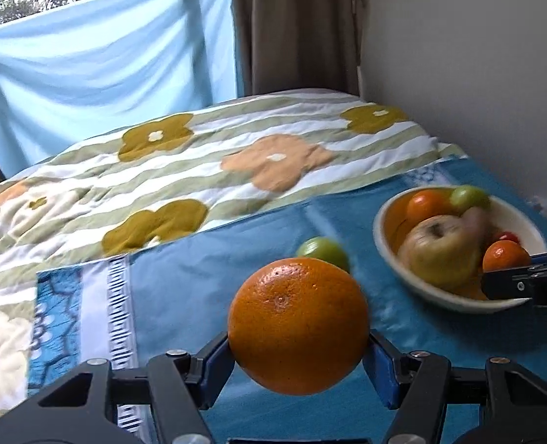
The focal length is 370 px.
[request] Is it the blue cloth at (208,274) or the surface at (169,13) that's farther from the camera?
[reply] The surface at (169,13).
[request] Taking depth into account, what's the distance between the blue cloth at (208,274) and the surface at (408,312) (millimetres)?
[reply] 215 mm.
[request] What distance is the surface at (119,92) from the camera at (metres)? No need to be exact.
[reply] 1.45 m.
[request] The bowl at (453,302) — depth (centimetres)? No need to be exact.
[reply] 29 cm.
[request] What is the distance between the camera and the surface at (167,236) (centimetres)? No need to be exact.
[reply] 78 cm.
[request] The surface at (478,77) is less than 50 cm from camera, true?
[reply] No.
